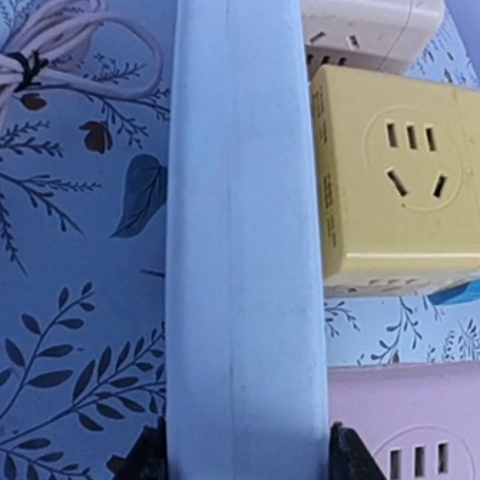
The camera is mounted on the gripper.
Question: Before grasping the socket at 373,3, what lateral and vertical alignment move is needed?
Answer: I'd say 3.9 centimeters to the right and 8.3 centimeters up.

Question: How do I get my jaws over to the long white strip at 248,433? Need all three directions.
Answer: Move the gripper 0.0 centimeters to the left, 1.8 centimeters up and 0.9 centimeters back.

Question: Would the gripper still be short of the socket at 373,3 after advancing 4 centimeters in the direction it points? Answer yes or no.
Answer: Yes

